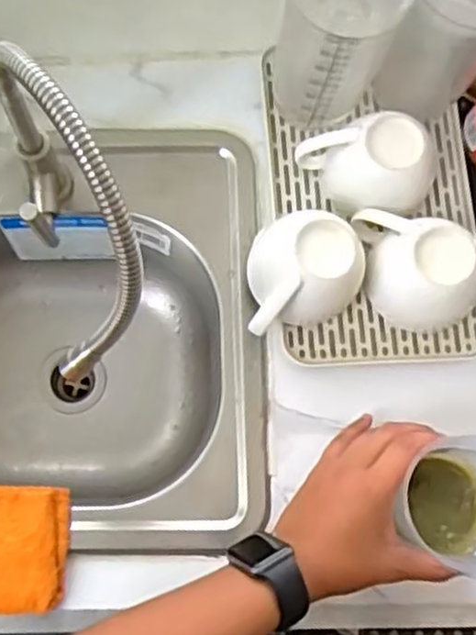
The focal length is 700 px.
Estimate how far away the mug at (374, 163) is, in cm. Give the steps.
Opposite edges: (294, 159), (437, 159)
True size ≈ 12.3 cm
Size in the image = 437 - 294 = 143 px
Distance = focal length · true size / size in the image = 700 · 12.3 / 143 = 60.2 cm
